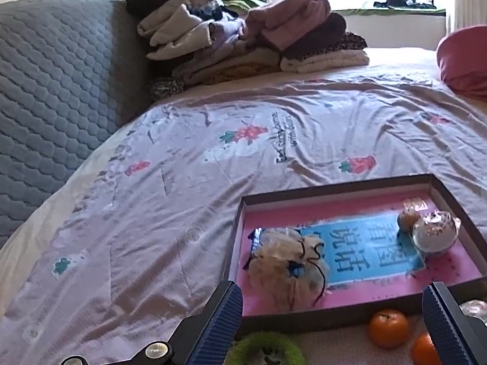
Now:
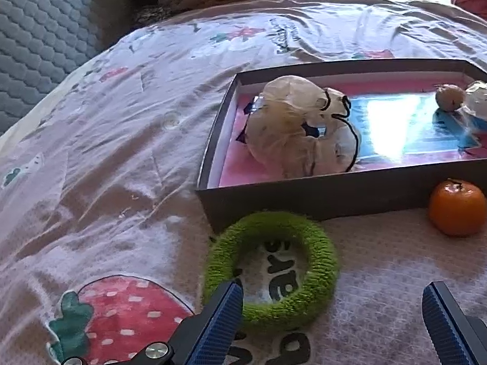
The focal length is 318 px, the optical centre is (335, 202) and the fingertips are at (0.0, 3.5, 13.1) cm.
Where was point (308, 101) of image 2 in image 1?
[289, 254]
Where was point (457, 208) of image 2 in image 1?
[385, 331]
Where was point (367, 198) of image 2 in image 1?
[329, 321]
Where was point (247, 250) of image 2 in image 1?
[251, 353]
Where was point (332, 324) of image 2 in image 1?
out of view
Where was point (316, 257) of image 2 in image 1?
[290, 364]
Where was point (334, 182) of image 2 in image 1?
[306, 314]
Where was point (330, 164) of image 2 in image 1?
[305, 297]
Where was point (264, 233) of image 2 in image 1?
[262, 345]
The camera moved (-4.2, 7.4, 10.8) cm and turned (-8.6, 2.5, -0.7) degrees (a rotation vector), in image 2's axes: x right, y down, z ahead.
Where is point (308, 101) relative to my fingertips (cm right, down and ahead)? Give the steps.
Match in image 1: (289, 254)
Lens distortion: small
Without the rotation = (289, 254) rotated by (8.6, -2.5, 0.7) degrees = (275, 205)
Disparity in y = 205 - 101 = 104 px
Pixels from centre = 205 - 202 = 3 px
Depth = (focal length * move down - pixels from centre * move ahead) / disparity = (318 * 7.4 - 3 * 10.8) / 104 = (2353.2 - 32.4) / 104 = 2320.8 / 104 = 22.3 cm
Right of the camera ~ -2.0 cm
Down from the camera ~ -7.4 cm
Offset = (right, down, depth) - fingertips = (-2.0, -7.4, 22.3) - (0.0, 3.5, 13.1) = (-2.0, -10.9, 9.2) cm
If I closed now, would that point be between the fingertips? no
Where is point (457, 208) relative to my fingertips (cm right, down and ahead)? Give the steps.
Match in image 1: (385, 331)
Lens distortion: small
Without the rotation = (385, 331) rotated by (8.6, -2.5, 0.7) degrees = (368, 278)
Disparity in x = 368 - 457 = -89 px
Pixels from centre = 368 - 335 = 33 px
Depth = (focal length * move right - pixels from centre * move ahead) / disparity = (318 * (-4.2) - 33 * 10.8) / (-89) = (-1335.6 - 356.4) / (-89) = -1692 / (-89) = 19.0 cm
Right of the camera ~ 7.7 cm
Down from the camera ~ 0.4 cm
Offset = (right, down, depth) - fingertips = (7.7, 0.4, 19.0) - (0.0, 3.5, 13.1) = (7.7, -3.1, 5.9) cm
If I closed now, would that point be between the fingertips? no
